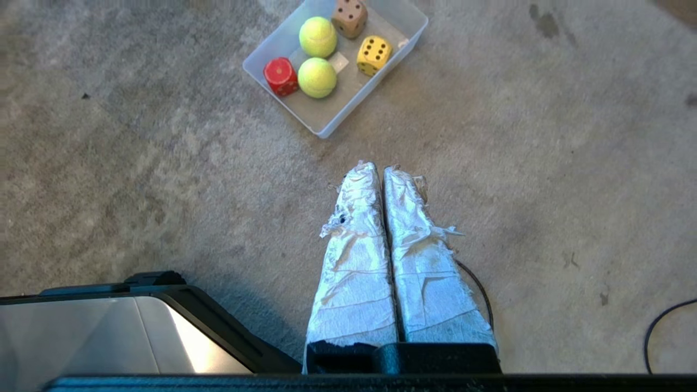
Query: What's the depth of the balls at (317, 37) in this frame in m?
Result: 0.590
Query: Looking at this photo, what's the depth of the surface at (208, 97) in m?
Result: 0.649
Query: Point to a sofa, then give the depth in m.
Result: Not found.
